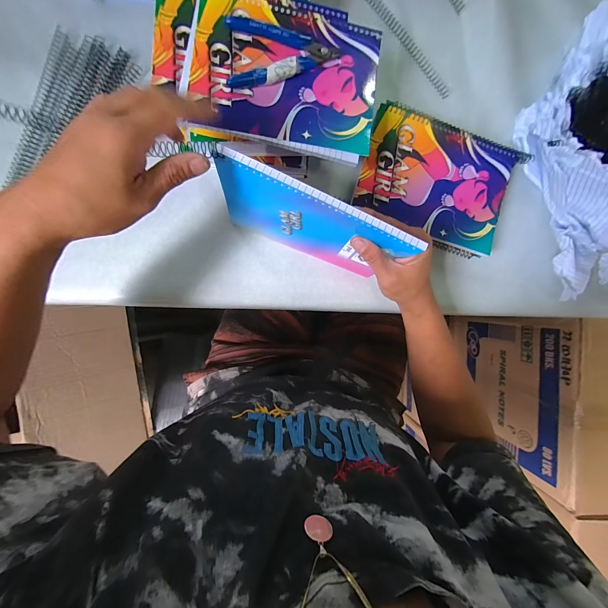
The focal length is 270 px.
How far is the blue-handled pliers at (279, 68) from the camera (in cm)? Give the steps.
Edge pixels: (226, 19), (339, 56)
Actual size across the line of sight: about 12.5 cm
Size in pixels = sqrt((339 - 226)^2 + (56 - 19)^2) = 119 px
Distance from the camera = focal length * actual size / size in pixels = 270 * 12.5 / 119 = 28.4 cm
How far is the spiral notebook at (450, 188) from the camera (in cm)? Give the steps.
Edge pixels: (363, 159), (500, 212)
Actual size across the line of sight: about 19.4 cm
Size in pixels = sqrt((500 - 363)^2 + (212 - 159)^2) = 147 px
Distance from the camera = focal length * actual size / size in pixels = 270 * 19.4 / 147 = 35.6 cm
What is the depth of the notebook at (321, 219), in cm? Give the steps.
Edge pixels: (214, 157), (417, 255)
Actual size across the line of sight: about 24.9 cm
Size in pixels = sqrt((417 - 214)^2 + (255 - 157)^2) = 225 px
Distance from the camera = focal length * actual size / size in pixels = 270 * 24.9 / 225 = 29.9 cm
